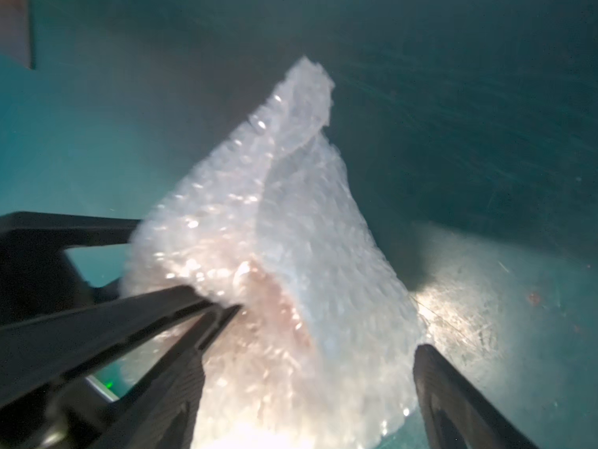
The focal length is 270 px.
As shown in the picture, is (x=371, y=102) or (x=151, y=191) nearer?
(x=371, y=102)

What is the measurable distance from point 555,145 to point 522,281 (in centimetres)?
5.7

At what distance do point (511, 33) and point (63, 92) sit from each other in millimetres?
352

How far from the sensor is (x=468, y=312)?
13.5 cm

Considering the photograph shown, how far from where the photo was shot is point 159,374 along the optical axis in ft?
0.27

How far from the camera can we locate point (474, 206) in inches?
4.92

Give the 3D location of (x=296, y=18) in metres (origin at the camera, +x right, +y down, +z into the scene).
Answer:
(-0.001, -0.103, 0.143)

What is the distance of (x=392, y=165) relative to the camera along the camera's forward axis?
13.7cm

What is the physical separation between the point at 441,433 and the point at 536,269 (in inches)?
3.26

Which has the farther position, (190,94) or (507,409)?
(190,94)

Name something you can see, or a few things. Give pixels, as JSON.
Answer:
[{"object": "mug", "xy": [273, 306]}]

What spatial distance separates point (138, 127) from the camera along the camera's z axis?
215mm

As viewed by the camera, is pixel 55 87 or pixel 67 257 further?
pixel 55 87

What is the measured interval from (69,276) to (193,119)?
0.12 m

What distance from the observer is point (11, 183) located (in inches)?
14.21

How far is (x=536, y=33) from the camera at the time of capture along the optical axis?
10.4 cm

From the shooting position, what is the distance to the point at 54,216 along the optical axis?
4.47 inches

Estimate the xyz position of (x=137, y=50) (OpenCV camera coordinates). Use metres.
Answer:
(-0.122, -0.122, 0.200)
